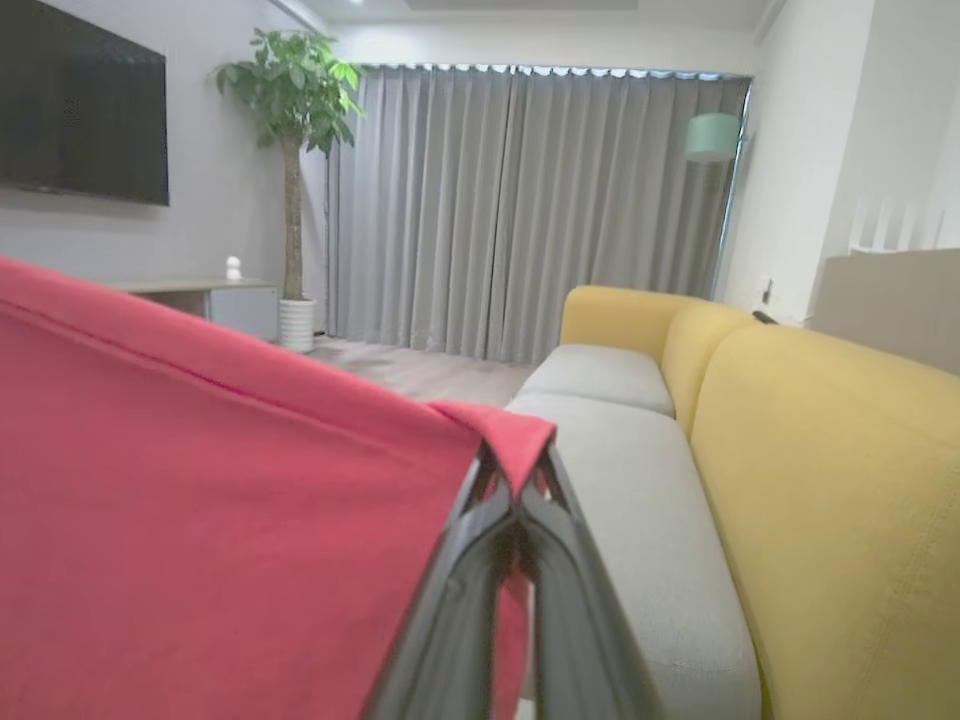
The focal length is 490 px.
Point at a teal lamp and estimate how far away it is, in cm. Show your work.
Position in the image: (711, 135)
Endpoints: (685, 135), (738, 141)
Size in pixels = sqrt((738 - 685)**2 + (141 - 135)**2) = 53 px
Real size ~ 28.5 cm
Depth = focal length * real size / size in pixels = 490 * 28.5 / 53 = 263.5 cm
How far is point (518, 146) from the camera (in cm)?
343.1
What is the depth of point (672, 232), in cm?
333.0
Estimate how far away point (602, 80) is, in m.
3.227
